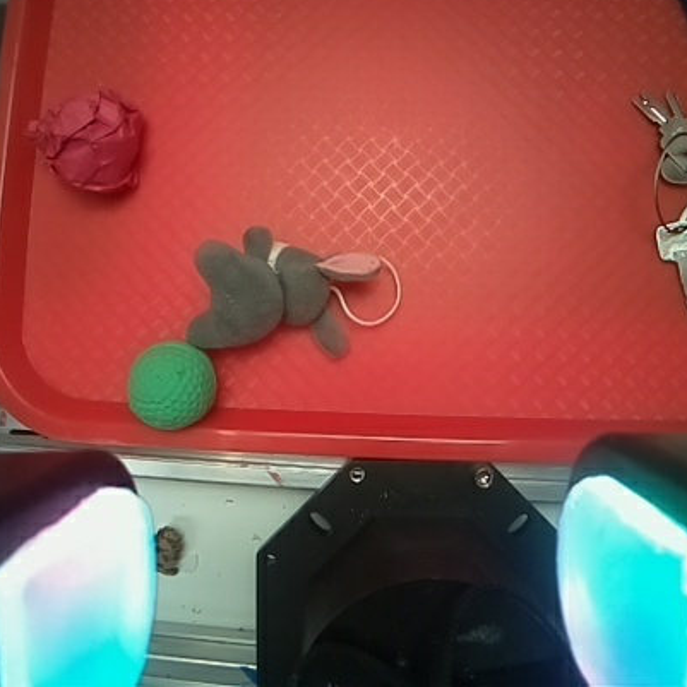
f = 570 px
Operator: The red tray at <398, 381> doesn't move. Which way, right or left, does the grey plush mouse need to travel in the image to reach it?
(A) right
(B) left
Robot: (A) right
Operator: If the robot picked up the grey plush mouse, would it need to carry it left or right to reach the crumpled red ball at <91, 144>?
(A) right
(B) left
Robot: (B) left
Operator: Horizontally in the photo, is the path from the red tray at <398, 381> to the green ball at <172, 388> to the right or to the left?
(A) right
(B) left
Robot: (B) left
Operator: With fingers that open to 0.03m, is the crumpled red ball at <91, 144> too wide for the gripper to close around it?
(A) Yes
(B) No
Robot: (A) Yes
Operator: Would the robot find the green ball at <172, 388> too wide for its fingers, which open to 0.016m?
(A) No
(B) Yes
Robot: (B) Yes
